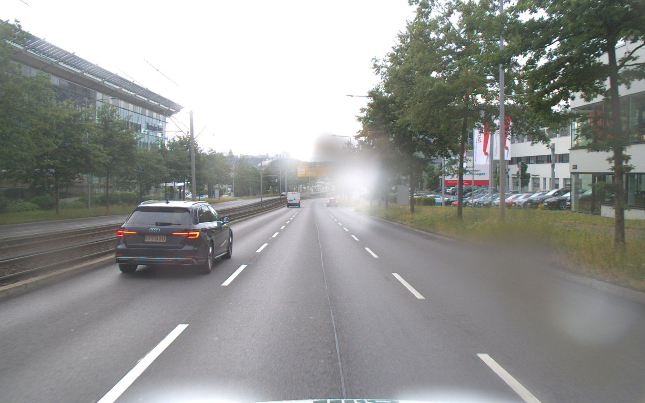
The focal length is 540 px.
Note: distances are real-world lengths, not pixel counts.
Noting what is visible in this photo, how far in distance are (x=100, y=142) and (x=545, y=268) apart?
178 ft

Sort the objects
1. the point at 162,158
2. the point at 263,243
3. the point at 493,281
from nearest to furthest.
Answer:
the point at 493,281 → the point at 263,243 → the point at 162,158

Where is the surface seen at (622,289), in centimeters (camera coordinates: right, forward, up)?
(483, 887, -142)

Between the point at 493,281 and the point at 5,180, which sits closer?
the point at 493,281

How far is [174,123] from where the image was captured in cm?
3773

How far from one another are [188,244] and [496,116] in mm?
16132

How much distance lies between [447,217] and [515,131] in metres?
5.03

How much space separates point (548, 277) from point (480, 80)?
12.8m

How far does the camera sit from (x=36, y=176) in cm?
4511

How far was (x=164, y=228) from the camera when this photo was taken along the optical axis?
938 cm

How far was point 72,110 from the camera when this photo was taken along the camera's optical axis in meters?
48.9

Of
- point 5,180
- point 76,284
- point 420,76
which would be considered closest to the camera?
point 76,284

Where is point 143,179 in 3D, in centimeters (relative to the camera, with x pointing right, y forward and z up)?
(-2361, 6962, 224)

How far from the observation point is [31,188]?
45.6 m

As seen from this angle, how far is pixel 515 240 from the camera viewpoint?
15.1 metres

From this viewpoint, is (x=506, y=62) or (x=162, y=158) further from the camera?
(x=162, y=158)

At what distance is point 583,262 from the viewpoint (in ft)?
35.1

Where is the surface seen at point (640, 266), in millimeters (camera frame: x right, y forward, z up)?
(5478, 9500, -1137)

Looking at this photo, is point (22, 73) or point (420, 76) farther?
point (22, 73)

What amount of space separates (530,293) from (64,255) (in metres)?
12.5

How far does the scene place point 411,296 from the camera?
339 inches

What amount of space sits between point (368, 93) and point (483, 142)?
1574 centimetres

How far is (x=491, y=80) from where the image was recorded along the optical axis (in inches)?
895
